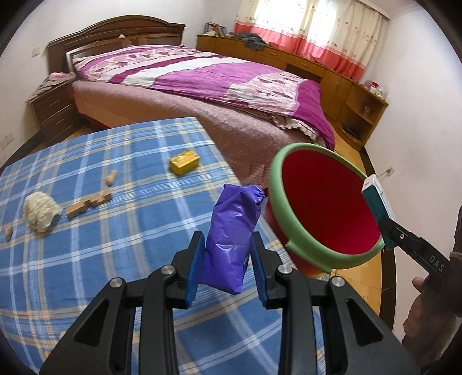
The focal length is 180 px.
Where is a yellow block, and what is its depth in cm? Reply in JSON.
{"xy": [184, 164], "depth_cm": 24.9}
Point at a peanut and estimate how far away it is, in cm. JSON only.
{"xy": [111, 176], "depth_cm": 21.9}
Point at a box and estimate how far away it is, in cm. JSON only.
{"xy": [378, 202], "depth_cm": 14.9}
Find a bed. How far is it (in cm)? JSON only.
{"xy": [202, 86], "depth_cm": 69.4}
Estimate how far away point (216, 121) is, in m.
0.65
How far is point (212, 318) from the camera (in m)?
0.14
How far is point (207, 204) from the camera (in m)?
0.23
